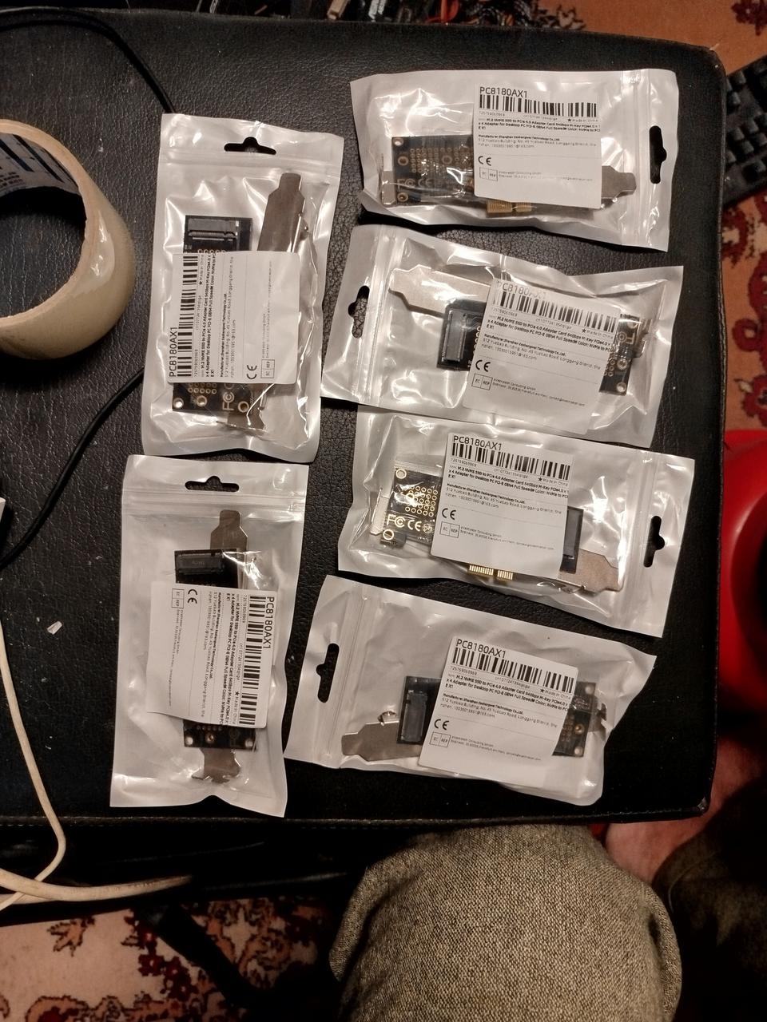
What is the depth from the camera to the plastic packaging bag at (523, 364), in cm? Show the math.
Edges: (334, 310), (668, 362)
Actual size across the view ≈ 15.6 cm
Size in the image = √((668 − 334)² + (362 − 310)²) = 338 px
Focal length ≈ 710 px
Depth = focal length × actual size ÷ size in the image = 710 × 15.6 ÷ 338 = 32.8 cm
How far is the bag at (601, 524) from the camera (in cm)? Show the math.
Edges: (351, 493), (680, 548)
Actual size across the view ≈ 15.3 cm
Size in the image = √((680 − 351)² + (548 − 493)²) = 334 px
Depth = focal length × actual size ÷ size in the image = 710 × 15.3 ÷ 334 = 32.5 cm
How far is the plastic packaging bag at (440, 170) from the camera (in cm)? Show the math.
Edges: (359, 156), (677, 156)
Actual size across the view ≈ 14.8 cm
Size in the image = 677 − 359 = 318 px
Depth = focal length × actual size ÷ size in the image = 710 × 14.8 ÷ 318 = 33.0 cm
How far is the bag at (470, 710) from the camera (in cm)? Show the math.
Edges: (302, 665), (609, 737)
Actual size across the view ≈ 14.3 cm
Size in the image = √((609 − 302)² + (737 − 665)²) = 315 px
Depth = focal length × actual size ÷ size in the image = 710 × 14.3 ÷ 315 = 32.2 cm
